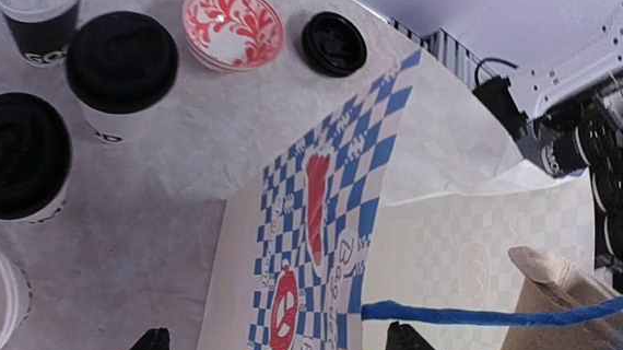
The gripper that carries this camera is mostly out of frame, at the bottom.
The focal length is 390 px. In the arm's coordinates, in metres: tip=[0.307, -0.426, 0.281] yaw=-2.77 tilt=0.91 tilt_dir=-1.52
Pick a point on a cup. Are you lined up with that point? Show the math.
Cup: at (12, 149)
Going straight down, the gripper lands at: (168, 316)
Error right in the image ≈ -0.125 m
Error up in the image ≈ 0.098 m
Image right, in the arm's axes = (cos(yaw), sin(yaw)) = (cos(-2.77), sin(-2.77)) = (-0.932, -0.363)
Image up, in the arm's axes = (-sin(yaw), cos(yaw)) = (0.363, -0.932)
Move = error right × image right + error up × image up = -0.125 × (-0.932, -0.363) + 0.098 × (0.363, -0.932) = (0.152, -0.046) m
New position = tip + move = (0.307, -0.426) + (0.152, -0.046) = (0.459, -0.472) m
Length of the move = √(0.152² + (-0.046)²) = 0.159 m
Lined up (within 0.02 m)? 0.159 ≥ 0.02, so no
